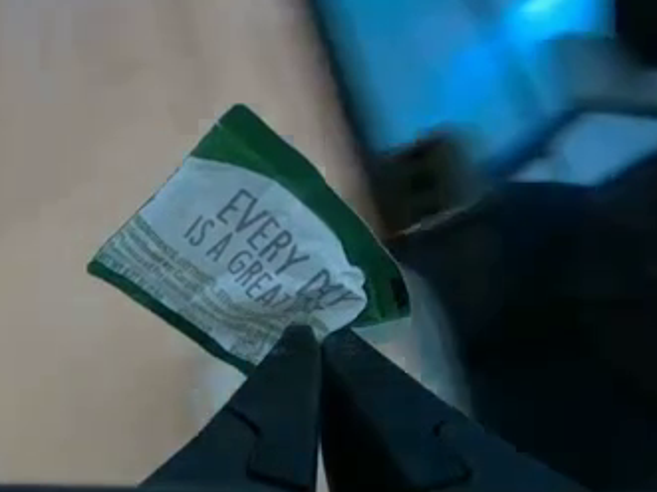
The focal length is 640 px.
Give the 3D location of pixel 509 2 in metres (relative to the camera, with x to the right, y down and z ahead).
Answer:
(0.539, -0.742, 2.046)

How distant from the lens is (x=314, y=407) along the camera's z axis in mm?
75

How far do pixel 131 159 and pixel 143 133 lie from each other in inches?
0.67

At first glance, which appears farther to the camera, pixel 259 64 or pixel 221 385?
pixel 259 64

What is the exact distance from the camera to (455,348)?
339 millimetres

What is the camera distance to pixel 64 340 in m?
0.225

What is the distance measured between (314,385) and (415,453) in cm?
2.1

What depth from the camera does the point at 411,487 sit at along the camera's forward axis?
0.204ft

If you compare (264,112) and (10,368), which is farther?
(264,112)

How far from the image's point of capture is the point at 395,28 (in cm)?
167.7

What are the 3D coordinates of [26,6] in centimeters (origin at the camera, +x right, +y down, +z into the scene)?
(-13.9, -11.0, 27.8)

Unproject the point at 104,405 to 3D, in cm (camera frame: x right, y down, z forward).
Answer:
(-8.2, 5.8, 22.4)

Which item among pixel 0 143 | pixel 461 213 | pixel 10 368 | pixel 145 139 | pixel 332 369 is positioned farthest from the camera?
pixel 461 213

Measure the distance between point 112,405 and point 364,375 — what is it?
16.8 centimetres

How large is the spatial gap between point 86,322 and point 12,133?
8.5 centimetres

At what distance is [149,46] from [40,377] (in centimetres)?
17.6

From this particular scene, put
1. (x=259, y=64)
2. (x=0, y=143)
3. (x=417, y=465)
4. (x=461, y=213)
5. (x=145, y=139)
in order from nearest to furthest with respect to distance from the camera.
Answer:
(x=417, y=465), (x=0, y=143), (x=145, y=139), (x=461, y=213), (x=259, y=64)

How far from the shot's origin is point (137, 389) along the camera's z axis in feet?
0.769

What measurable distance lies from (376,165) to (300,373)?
27.7cm

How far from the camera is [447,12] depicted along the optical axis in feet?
6.039

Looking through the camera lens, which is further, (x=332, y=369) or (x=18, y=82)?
(x=18, y=82)

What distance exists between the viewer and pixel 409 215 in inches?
13.22

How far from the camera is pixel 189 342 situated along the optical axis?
25.5 cm
